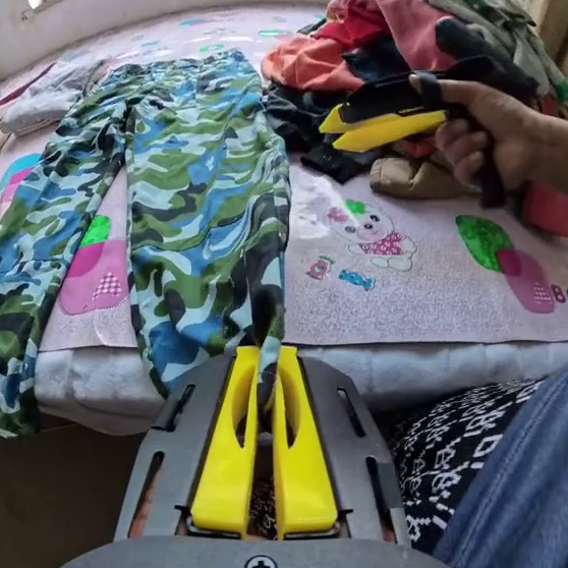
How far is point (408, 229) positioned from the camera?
453 millimetres

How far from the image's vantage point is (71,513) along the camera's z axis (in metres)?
0.709

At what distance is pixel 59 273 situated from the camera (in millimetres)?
359

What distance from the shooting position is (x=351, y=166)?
1.659 ft

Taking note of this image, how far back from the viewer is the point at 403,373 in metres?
0.331

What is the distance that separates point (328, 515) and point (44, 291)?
477 millimetres

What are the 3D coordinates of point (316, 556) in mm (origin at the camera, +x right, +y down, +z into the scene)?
(8, 52, 39)

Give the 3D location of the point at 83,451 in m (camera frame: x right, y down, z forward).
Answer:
(-0.848, 0.666, 0.863)

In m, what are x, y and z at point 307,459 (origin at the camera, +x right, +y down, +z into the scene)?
(0.008, 0.047, 0.068)

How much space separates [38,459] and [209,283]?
1329 millimetres

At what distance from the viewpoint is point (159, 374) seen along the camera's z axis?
11.67 inches

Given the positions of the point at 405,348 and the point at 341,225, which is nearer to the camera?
the point at 405,348

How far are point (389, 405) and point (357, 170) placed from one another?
0.400 meters

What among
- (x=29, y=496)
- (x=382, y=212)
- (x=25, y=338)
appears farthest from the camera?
(x=29, y=496)

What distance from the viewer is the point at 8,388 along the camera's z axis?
0.266 m

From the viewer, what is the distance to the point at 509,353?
35.6cm

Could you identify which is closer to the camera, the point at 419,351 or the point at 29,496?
the point at 419,351

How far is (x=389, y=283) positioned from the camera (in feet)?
1.272

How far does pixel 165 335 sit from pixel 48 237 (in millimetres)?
305

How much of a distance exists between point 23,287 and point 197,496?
0.489 metres

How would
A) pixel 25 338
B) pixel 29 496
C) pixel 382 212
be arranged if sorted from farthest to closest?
pixel 29 496 > pixel 382 212 > pixel 25 338

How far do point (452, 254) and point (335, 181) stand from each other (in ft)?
0.753
